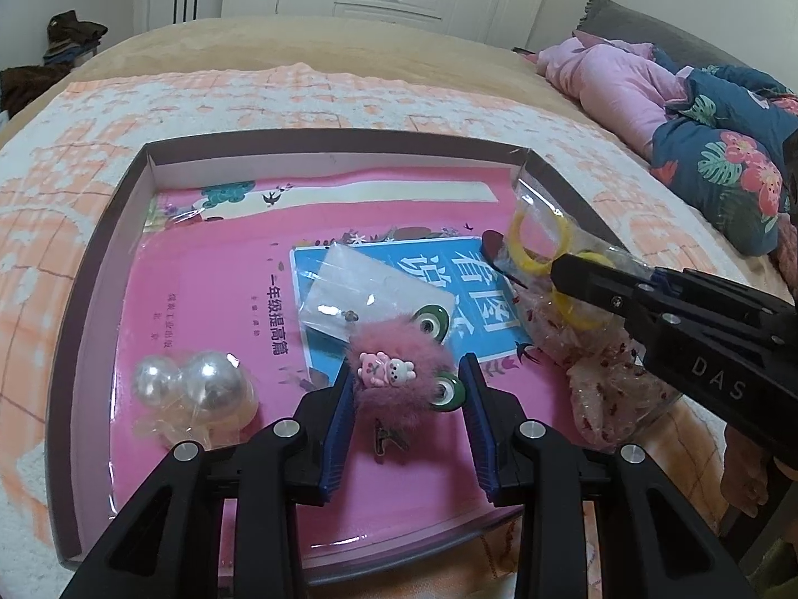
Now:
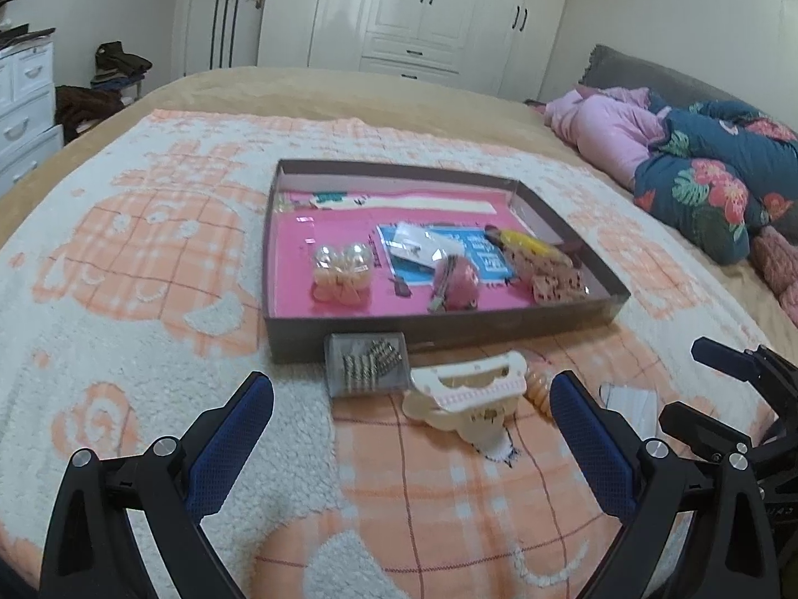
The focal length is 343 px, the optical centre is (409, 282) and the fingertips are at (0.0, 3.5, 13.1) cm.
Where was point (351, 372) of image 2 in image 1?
out of view
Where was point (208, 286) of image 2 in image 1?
[37, 403]
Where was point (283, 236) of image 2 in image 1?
[135, 289]
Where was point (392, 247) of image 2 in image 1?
[304, 308]
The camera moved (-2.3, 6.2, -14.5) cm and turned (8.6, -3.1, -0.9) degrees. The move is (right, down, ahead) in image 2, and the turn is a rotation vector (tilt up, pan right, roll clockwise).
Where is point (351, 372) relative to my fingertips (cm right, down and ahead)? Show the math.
Match in image 1: out of view, so can't triangulate
Estimated depth ≈ 17.0 cm
Right of the camera ≈ -3.0 cm
Down from the camera ≈ 4.6 cm
From the fingertips = (right, down, depth) - fingertips = (-3.0, 4.6, 17.0) - (0.0, 3.5, 13.1) = (-3.0, 1.1, 3.9) cm
Would closing now pinch that exact spot? no
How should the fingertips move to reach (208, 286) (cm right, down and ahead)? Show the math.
Match in image 1: (37, 403)
Lens distortion: too large to triangulate
Estimated depth ≈ 22.0 cm
Right of the camera ≈ -14.7 cm
Down from the camera ≈ 0.3 cm
From the fingertips = (right, down, depth) - fingertips = (-14.7, 0.3, 22.0) - (0.0, 3.5, 13.1) = (-14.7, -3.2, 8.9) cm
Would closing now pinch that exact spot? no
